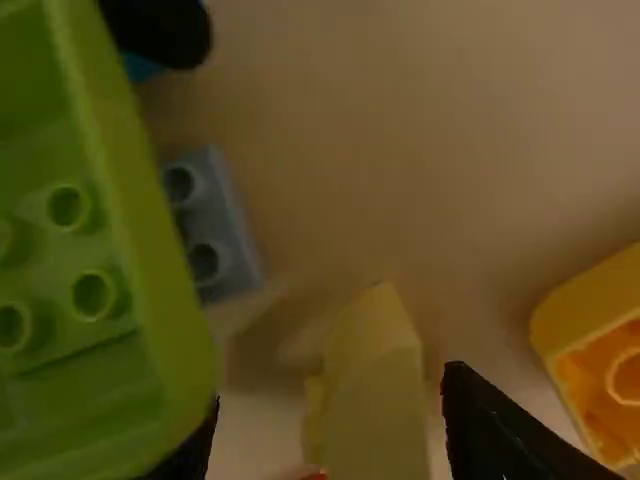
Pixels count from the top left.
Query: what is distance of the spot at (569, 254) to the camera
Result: 9.5 cm
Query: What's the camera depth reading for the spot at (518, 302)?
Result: 9.8 cm
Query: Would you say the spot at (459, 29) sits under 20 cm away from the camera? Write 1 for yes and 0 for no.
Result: 1
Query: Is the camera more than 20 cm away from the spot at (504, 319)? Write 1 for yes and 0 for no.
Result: 0
